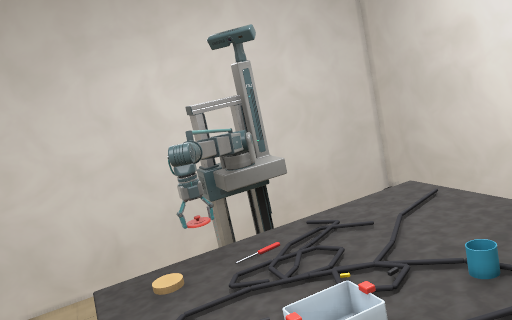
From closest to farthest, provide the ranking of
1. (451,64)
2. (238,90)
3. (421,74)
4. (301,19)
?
(238,90)
(451,64)
(421,74)
(301,19)

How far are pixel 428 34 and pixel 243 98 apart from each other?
1.789 meters

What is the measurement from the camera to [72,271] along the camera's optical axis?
3312mm

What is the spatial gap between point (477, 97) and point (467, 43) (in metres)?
0.380

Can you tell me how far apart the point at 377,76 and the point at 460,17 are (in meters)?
1.039

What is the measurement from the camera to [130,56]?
3.335 meters

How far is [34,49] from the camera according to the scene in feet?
10.133

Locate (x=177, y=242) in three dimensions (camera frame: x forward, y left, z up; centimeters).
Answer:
(359.9, 62.2, -65.3)

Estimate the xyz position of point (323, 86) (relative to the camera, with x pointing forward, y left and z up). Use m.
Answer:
(3.987, -0.592, 0.645)

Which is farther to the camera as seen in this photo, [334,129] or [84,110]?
[334,129]

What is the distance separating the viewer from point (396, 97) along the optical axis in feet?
12.924

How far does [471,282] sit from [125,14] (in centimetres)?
296.1

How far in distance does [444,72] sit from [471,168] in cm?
74.4

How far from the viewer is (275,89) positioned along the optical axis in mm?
3810

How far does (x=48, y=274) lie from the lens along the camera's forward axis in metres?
3.250

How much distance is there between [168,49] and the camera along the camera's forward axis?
3.437 metres

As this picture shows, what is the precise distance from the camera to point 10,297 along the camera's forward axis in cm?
316.7

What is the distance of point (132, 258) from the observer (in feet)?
11.392

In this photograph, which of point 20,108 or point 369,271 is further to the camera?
point 20,108

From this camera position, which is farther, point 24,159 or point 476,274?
point 24,159

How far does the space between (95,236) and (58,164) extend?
59.0cm

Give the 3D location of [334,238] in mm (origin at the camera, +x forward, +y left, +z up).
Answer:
(1568, -271, -271)

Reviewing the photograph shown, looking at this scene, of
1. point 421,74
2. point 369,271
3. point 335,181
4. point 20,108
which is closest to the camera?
point 369,271
